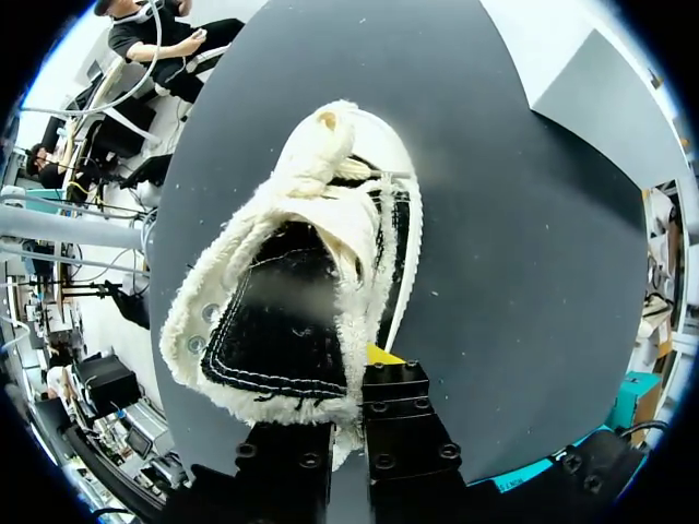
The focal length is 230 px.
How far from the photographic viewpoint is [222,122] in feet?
0.606

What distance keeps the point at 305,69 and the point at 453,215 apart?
0.207 meters

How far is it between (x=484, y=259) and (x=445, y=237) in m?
0.036

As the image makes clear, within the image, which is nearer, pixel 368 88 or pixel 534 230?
pixel 534 230

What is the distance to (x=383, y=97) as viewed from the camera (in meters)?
0.164

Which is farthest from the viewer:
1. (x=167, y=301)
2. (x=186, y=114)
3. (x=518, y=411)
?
(x=186, y=114)

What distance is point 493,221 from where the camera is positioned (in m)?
0.151

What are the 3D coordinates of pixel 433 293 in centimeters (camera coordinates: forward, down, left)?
(15.5, 2.4, -5.8)

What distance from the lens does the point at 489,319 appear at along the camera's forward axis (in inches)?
5.86

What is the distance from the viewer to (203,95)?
194 millimetres

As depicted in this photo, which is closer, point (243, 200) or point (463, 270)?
point (463, 270)

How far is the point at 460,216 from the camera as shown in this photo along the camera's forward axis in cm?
15.4

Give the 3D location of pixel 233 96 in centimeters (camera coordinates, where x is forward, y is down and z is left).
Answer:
(18.6, -18.3, 13.2)

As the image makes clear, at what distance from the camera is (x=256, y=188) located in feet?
0.571

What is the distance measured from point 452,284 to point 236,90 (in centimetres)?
29.5

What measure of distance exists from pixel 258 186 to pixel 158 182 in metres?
0.912

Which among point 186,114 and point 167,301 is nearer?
point 167,301

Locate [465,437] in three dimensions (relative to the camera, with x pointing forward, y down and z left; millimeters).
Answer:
(144, 162, -105)

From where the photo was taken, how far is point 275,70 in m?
0.181

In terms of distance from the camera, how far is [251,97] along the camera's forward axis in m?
0.182

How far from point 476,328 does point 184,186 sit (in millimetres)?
301

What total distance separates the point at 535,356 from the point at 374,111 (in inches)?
10.03

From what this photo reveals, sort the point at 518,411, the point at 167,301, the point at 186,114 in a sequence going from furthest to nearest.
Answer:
1. the point at 186,114
2. the point at 167,301
3. the point at 518,411
